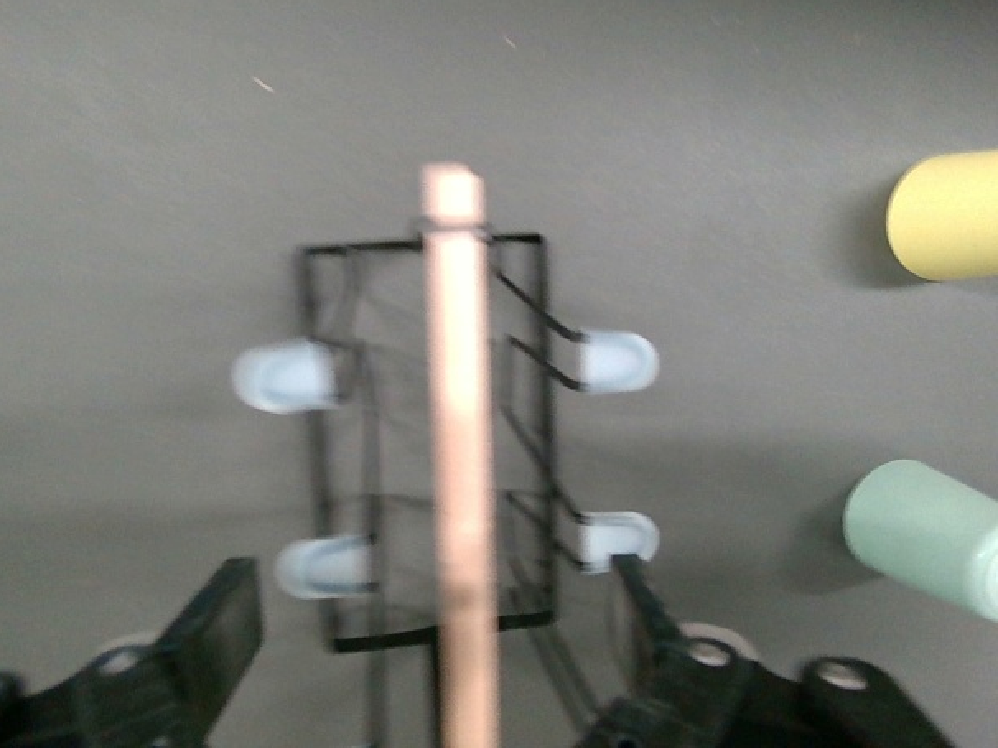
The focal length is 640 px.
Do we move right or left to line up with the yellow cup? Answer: Right.
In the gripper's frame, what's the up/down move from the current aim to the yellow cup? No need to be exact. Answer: 133 mm up.
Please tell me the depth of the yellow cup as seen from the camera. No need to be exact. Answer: 347 mm.
